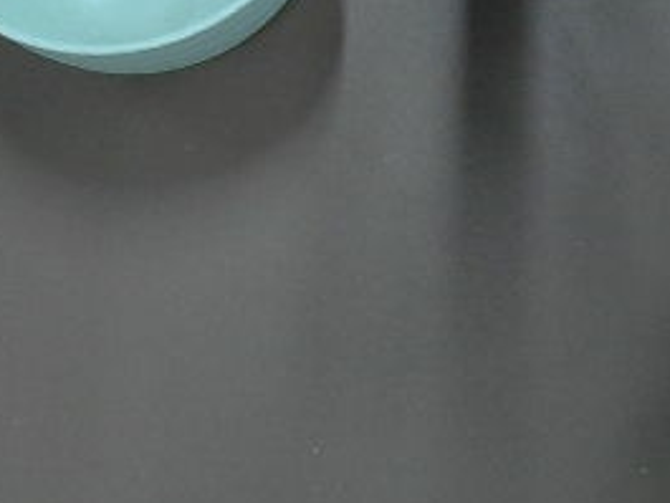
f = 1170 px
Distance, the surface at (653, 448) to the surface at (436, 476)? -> Somewhere around 70mm.
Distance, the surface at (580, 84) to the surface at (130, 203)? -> Somewhere around 161mm.
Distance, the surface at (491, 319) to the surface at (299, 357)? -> Somewhere around 65mm.
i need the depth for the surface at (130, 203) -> It's roughly 418mm from the lens.
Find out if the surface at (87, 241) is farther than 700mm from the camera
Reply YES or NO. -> NO
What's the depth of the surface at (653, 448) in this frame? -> 364mm.
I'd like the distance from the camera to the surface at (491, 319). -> The surface at (491, 319) sits about 385mm away.
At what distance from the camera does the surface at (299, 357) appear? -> Roughly 392mm.
